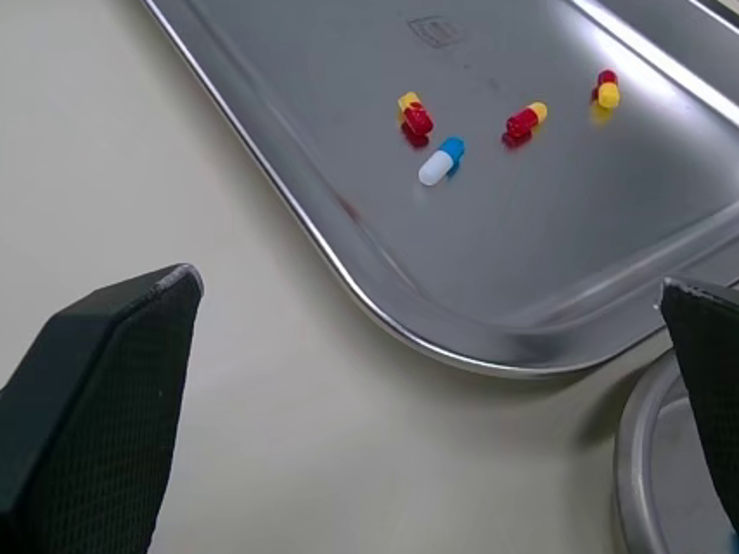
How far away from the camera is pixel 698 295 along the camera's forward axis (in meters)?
0.092

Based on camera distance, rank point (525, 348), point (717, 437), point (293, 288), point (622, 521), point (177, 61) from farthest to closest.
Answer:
point (177, 61)
point (293, 288)
point (525, 348)
point (622, 521)
point (717, 437)

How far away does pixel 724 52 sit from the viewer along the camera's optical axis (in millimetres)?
269

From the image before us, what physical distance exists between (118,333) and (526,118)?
0.196 m

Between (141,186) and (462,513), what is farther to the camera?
(141,186)

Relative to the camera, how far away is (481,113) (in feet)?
0.823

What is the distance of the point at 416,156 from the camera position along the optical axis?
0.753 ft

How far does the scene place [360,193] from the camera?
21.2 centimetres

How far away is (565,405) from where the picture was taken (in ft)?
0.569

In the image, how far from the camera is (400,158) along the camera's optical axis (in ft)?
0.746

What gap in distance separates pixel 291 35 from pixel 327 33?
0.015 meters

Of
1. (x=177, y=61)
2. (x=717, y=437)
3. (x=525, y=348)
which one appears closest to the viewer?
(x=717, y=437)

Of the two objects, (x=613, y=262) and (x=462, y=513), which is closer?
(x=462, y=513)

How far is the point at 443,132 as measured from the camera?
24.0 centimetres

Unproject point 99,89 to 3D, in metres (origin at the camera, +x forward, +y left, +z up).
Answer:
(0.228, 0.092, 0.064)

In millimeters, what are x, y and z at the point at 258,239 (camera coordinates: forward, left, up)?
(197, 32, 11)

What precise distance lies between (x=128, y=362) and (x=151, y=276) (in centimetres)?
2.2

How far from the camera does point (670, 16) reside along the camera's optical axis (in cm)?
28.5

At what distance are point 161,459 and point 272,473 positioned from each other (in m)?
0.071

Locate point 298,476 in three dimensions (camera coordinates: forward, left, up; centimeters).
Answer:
(15.5, 1.6, -4.5)

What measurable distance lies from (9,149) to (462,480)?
16.4 cm

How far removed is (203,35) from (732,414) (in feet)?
0.641

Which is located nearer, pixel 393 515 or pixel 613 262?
pixel 393 515
